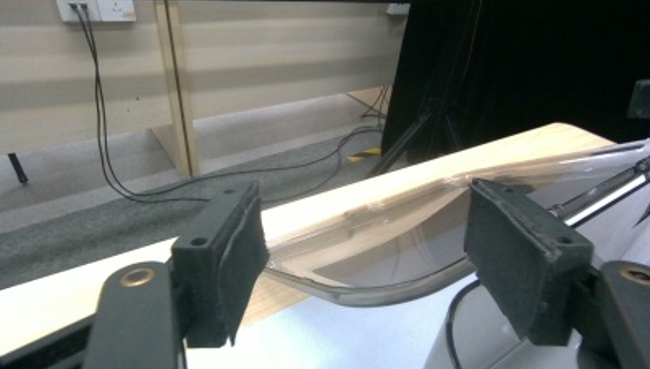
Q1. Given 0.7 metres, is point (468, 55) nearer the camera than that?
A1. No

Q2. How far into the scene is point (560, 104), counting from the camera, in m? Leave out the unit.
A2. 1.19

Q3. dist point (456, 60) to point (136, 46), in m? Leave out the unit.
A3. 1.04

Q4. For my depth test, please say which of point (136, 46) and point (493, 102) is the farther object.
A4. point (493, 102)

